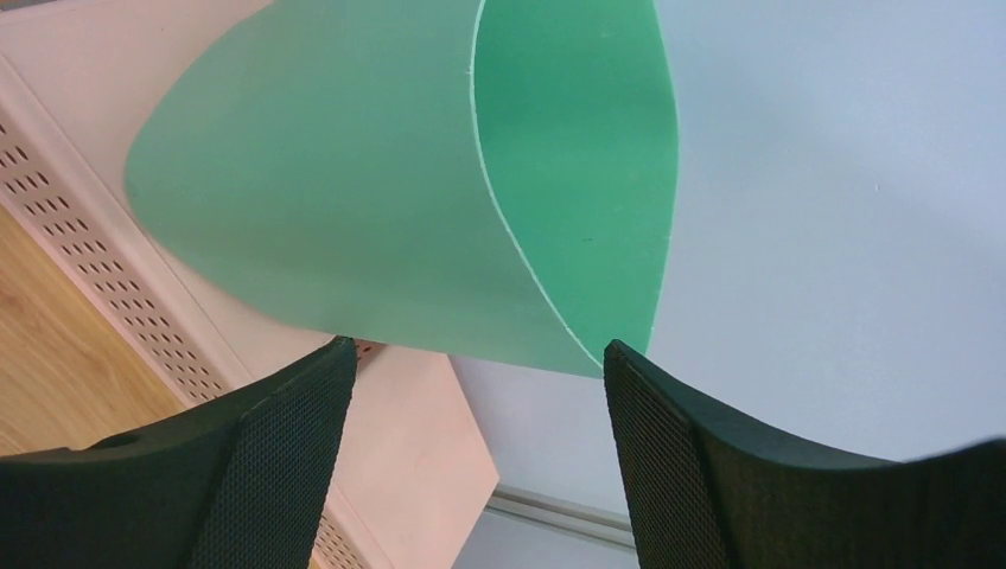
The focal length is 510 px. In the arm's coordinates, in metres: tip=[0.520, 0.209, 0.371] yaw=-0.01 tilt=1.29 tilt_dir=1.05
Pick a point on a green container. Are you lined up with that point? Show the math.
Green container: at (403, 165)
Where the gripper would land if it went straight down: (33, 344)
Error right in the image ≈ 0.003 m
Error up in the image ≈ 0.062 m
Image right, in the arm's axes = (cos(yaw), sin(yaw)) = (cos(-0.01), sin(-0.01)) = (1.000, -0.010)
Image up, in the arm's axes = (-sin(yaw), cos(yaw)) = (0.010, 1.000)
Move = error right * image right + error up * image up = 0.003 * (1.000, -0.010) + 0.062 * (0.010, 1.000) = (0.004, 0.062) m
New position = tip + move = (0.520, 0.209) + (0.004, 0.062) = (0.524, 0.271) m
Length of the move = sqrt(0.004^2 + 0.062^2) = 0.062 m
Lined up (within 0.02 m)? 0.062 >= 0.02, so no
